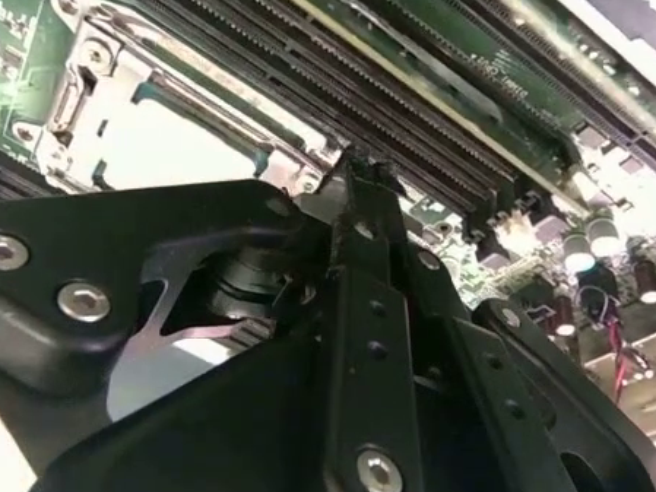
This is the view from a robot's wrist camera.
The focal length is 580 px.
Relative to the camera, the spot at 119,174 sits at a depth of 18.2 centimetres.
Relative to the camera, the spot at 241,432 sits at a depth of 6.8 centimetres.
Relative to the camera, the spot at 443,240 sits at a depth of 18.8 centimetres.
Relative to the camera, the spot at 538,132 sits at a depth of 14.5 centimetres.
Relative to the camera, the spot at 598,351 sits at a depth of 19.5 centimetres.
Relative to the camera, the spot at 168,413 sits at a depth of 6.7 centimetres.
